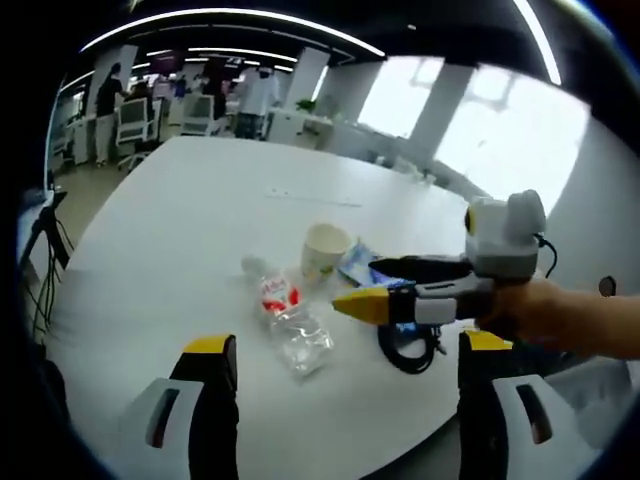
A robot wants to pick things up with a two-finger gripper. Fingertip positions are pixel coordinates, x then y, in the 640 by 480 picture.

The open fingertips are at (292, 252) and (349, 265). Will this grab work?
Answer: Yes

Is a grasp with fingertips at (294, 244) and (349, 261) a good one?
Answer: Yes

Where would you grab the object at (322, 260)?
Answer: [[295, 244], [348, 264]]

